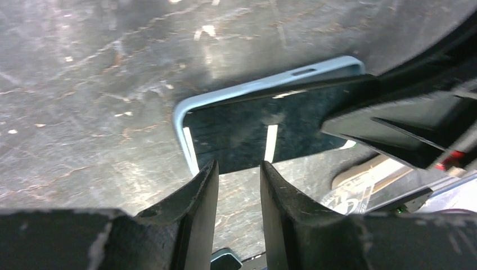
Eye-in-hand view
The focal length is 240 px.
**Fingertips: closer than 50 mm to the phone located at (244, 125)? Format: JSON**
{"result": true}

